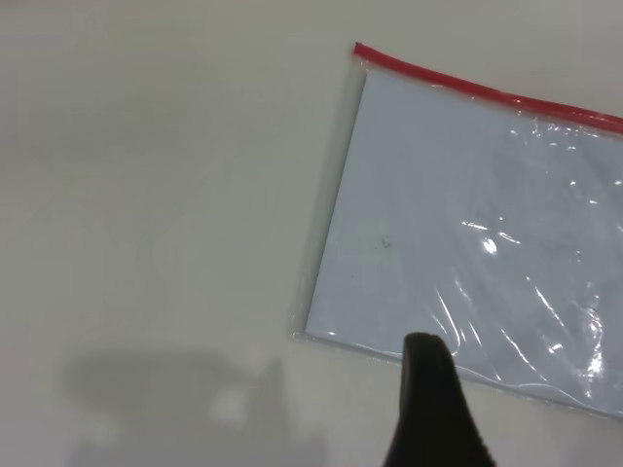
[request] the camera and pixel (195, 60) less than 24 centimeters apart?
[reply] Nope.
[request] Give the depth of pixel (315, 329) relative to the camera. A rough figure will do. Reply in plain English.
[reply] Relative to the camera, pixel (315, 329) sits at a depth of 42 centimeters.
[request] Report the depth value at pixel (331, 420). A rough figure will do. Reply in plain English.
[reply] The camera sees pixel (331, 420) at a depth of 41 centimeters.
